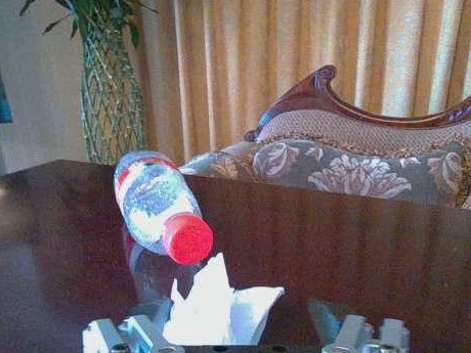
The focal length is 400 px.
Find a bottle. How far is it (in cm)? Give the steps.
Pixel: (160, 210)
Edges: (127, 226), (191, 193)
Size in the image = sqrt((191 - 127)^2 + (226 - 193)^2) = 72 px
Physical size: about 5.7 cm
Distance = focal length * physical size / size in the image = 400 * 5.7 / 72 = 31.7 cm
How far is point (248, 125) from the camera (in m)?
2.359
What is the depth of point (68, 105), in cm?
266.7
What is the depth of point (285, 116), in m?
1.609
